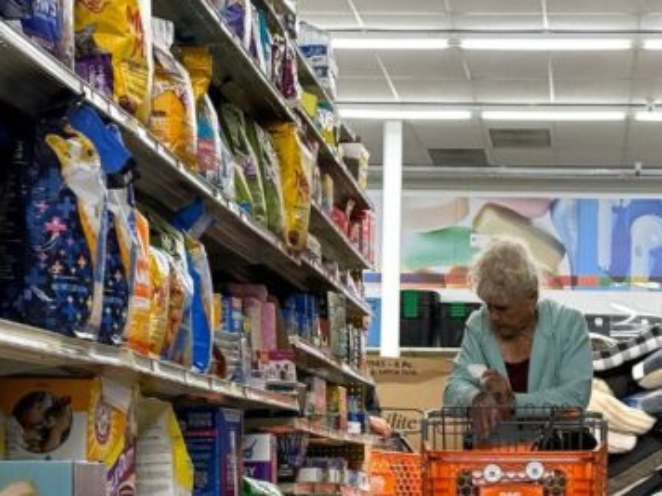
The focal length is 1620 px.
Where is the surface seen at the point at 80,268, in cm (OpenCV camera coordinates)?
(-41, 3, 264)

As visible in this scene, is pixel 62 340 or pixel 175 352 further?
pixel 175 352

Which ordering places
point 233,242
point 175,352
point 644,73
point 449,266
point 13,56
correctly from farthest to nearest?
point 449,266 → point 644,73 → point 233,242 → point 175,352 → point 13,56

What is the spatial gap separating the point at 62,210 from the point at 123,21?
1.84 feet

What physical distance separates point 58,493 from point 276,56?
2874mm

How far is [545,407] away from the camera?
4854mm

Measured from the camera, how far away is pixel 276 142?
16.6 feet

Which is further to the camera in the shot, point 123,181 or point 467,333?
point 467,333

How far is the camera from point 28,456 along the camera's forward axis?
2.80m

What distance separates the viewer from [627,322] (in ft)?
42.1

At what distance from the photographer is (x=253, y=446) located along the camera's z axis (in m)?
4.78

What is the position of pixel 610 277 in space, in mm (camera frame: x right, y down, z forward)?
(2837, 302, 16305)

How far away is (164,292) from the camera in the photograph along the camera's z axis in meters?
3.22

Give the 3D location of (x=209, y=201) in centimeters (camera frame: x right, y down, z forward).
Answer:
(-29, -11, 386)

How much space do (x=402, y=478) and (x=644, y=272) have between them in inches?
348

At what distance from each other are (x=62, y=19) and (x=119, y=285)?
0.48 metres

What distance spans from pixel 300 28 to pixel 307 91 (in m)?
0.61

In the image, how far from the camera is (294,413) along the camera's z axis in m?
5.44

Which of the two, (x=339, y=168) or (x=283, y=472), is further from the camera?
(x=339, y=168)

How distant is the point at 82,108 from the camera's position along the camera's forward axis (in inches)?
108

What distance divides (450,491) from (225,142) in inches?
47.3

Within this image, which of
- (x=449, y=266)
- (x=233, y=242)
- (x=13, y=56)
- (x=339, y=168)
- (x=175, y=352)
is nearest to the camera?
(x=13, y=56)

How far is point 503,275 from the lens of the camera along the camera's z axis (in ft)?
17.4
